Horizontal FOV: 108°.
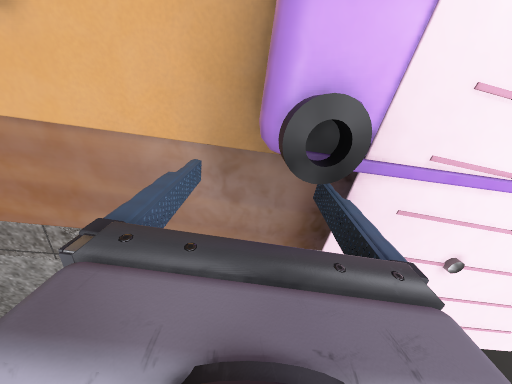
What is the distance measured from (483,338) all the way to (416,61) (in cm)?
47.4

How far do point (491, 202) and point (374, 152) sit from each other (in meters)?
0.152

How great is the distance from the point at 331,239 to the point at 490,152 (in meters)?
0.165

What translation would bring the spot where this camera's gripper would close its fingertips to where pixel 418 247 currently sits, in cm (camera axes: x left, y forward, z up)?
(-19.0, 1.4, -8.0)

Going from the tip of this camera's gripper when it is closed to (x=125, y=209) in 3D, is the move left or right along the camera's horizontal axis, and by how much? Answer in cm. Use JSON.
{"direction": "left", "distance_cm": 7.5}

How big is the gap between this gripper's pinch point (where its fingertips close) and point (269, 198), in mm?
76

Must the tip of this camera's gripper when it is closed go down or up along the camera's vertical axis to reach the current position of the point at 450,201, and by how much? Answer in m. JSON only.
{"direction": "down", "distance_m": 0.024}

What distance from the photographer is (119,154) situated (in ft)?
0.798

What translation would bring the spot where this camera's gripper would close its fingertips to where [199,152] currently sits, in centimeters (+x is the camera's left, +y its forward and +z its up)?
(7.8, 3.8, 3.9)

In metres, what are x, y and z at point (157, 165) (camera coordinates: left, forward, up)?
(0.133, 0.251, 0.036)

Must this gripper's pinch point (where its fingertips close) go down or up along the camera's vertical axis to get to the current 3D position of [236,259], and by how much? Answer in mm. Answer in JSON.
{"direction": "down", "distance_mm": 39}

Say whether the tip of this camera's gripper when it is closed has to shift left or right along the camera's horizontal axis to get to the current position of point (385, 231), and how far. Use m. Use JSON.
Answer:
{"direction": "right", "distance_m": 0.142}

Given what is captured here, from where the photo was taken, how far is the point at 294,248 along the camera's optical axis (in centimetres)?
7.9

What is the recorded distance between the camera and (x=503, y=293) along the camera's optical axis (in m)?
0.266

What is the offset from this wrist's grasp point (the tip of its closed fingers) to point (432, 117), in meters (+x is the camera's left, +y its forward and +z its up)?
(-0.146, -0.050, 0.050)

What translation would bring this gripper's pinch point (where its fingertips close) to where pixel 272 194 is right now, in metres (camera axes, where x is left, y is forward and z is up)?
(-0.021, 0.068, -0.017)

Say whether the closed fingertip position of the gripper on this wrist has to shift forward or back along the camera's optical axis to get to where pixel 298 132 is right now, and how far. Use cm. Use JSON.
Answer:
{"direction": "back", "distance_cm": 6.9}

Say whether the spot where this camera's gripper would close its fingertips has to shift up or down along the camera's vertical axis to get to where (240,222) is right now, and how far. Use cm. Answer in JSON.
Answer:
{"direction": "down", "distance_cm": 6.2}

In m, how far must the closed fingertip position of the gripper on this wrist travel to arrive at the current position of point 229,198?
0.084

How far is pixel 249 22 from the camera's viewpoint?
18.8 centimetres
